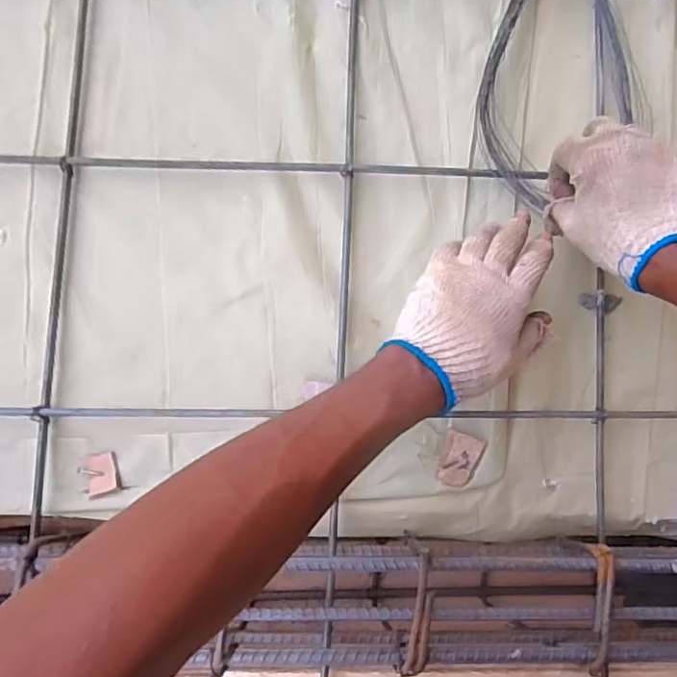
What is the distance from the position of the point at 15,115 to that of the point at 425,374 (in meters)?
0.468

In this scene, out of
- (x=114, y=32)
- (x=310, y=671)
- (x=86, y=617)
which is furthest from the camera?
(x=114, y=32)

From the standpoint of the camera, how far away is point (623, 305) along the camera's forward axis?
514mm

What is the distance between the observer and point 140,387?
564 millimetres

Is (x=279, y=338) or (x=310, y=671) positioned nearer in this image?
(x=310, y=671)

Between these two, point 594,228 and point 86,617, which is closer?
point 86,617

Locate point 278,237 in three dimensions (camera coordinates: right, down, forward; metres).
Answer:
(-0.046, -0.087, 0.578)

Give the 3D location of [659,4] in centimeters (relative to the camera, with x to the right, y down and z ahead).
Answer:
(31.4, -32.1, 56.8)

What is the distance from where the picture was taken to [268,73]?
615mm

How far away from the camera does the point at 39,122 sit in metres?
0.634

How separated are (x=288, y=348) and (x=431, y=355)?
18.9 cm

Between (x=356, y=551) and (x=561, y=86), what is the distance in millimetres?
478

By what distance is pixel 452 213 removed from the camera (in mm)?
558

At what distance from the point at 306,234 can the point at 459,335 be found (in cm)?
21.5

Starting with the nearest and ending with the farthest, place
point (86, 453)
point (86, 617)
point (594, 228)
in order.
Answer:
point (86, 617), point (594, 228), point (86, 453)

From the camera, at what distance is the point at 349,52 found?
0.604 meters

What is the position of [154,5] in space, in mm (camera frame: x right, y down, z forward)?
(-157, -302, 646)

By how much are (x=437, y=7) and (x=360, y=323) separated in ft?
1.039

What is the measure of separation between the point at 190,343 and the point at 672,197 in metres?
0.416

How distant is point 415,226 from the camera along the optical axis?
0.561 metres

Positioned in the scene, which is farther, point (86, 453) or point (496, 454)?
point (86, 453)

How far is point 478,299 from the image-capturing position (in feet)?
1.400

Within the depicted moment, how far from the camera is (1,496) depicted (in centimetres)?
56.8
